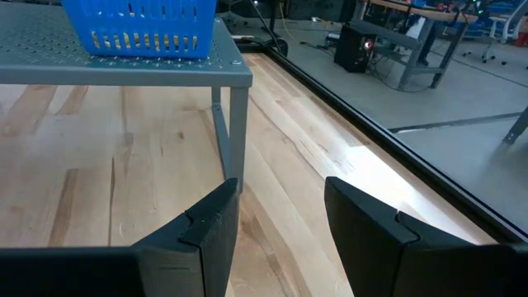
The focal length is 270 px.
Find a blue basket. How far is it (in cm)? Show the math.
Position in the image: (143, 28)
Endpoints: (75, 29), (212, 29)
Span in the image = 212 - 75 = 137 px
Actual span ≈ 9.8 cm
Distance = focal length · actual span / span in the image = 270 · 9.8 / 137 = 19.3 cm
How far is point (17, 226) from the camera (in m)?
0.227
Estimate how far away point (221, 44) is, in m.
0.268
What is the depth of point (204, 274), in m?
0.060
